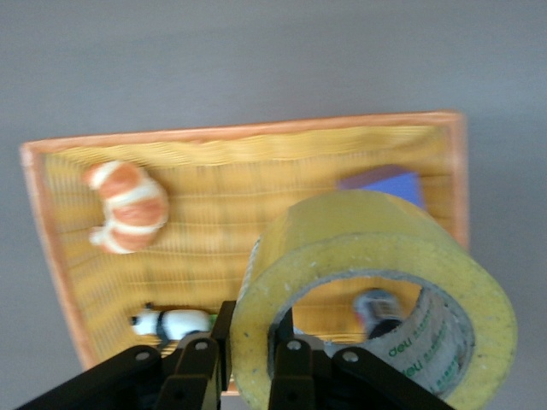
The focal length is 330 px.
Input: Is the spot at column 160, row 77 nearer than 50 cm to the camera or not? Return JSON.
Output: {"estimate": true}
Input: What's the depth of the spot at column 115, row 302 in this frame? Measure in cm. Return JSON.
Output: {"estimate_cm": 38.8}
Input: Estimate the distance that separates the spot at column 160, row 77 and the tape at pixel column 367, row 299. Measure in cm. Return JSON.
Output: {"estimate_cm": 32.6}
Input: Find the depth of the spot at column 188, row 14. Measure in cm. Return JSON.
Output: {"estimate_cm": 32.6}
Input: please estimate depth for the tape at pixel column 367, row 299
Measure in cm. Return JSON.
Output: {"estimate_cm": 36.7}
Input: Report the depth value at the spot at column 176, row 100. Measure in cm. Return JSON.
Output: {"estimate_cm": 34.6}
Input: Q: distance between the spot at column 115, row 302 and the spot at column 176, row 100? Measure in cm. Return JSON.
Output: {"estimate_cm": 24.4}
